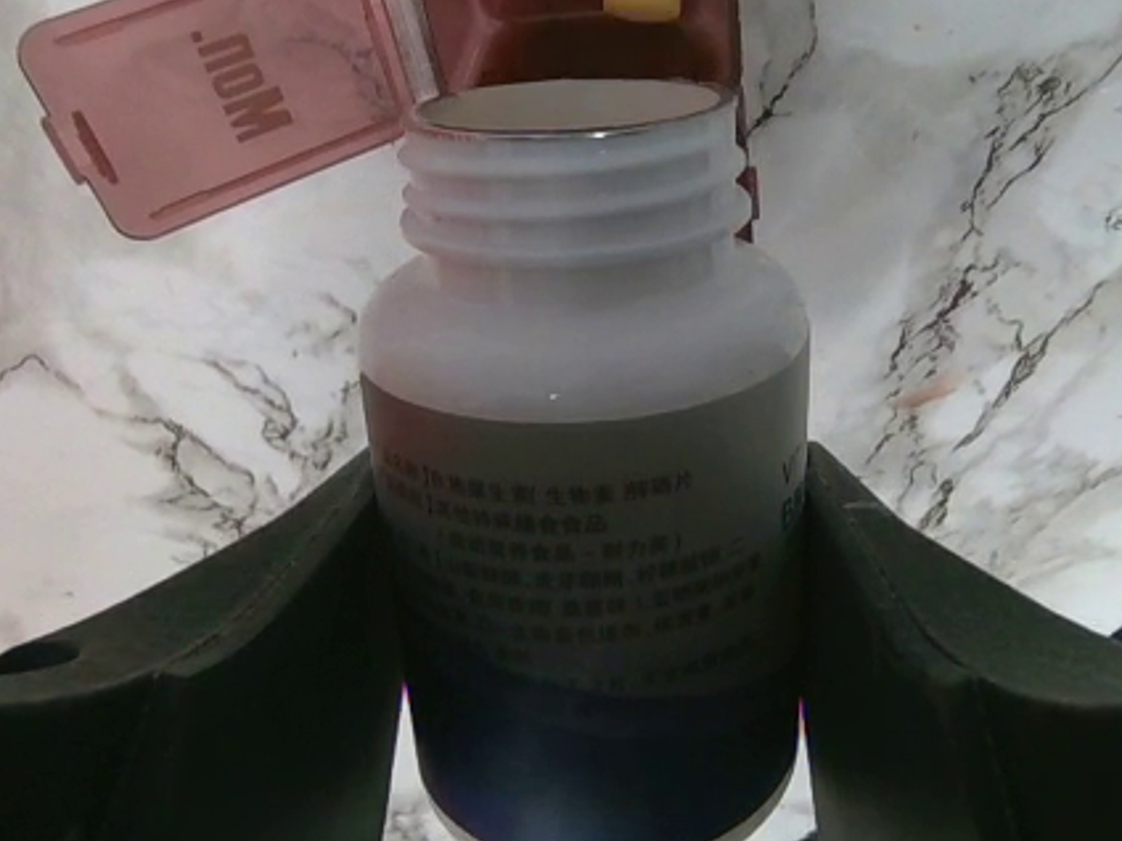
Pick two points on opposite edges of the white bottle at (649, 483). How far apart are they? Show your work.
True span ≈ 4.5 cm
Opposite edges: (379, 483), (803, 483)
Apparent span = 803 - 379 = 424 px
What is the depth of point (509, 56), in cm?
12.7
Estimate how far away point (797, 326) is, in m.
0.106
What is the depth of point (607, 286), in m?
0.097
